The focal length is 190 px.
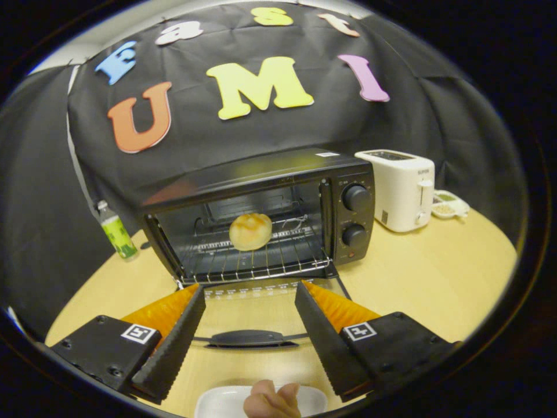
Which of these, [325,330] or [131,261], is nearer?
[325,330]

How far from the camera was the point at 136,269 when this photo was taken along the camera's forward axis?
1.095 feet

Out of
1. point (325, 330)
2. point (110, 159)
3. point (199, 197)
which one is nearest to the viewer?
point (325, 330)

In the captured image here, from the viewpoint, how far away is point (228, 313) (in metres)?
0.22

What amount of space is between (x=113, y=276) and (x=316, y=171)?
51.2 cm

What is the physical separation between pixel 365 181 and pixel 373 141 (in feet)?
1.44

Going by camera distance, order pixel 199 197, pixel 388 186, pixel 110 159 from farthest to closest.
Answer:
pixel 110 159 → pixel 388 186 → pixel 199 197

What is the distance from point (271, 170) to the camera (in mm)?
222

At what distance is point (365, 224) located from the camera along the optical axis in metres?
0.22

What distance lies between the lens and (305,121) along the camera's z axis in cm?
49.3

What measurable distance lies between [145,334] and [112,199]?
2.302 ft

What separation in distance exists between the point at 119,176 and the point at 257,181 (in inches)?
23.41

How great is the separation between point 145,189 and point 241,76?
511mm

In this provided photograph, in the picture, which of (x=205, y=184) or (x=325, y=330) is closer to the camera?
(x=325, y=330)

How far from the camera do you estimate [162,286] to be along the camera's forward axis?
278 mm

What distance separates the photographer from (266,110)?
18.73 inches

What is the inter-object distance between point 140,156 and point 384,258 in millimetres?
702

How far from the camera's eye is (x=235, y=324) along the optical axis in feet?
0.65

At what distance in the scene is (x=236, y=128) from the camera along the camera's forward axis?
1.585 ft

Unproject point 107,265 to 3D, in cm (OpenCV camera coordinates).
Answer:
(-47.8, 18.4, 35.3)

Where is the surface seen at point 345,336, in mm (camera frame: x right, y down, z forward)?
(34, 66, 64)

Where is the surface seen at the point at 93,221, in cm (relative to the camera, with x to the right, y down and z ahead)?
(-75.5, 5.0, 50.6)

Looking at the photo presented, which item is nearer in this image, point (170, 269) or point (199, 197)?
point (199, 197)
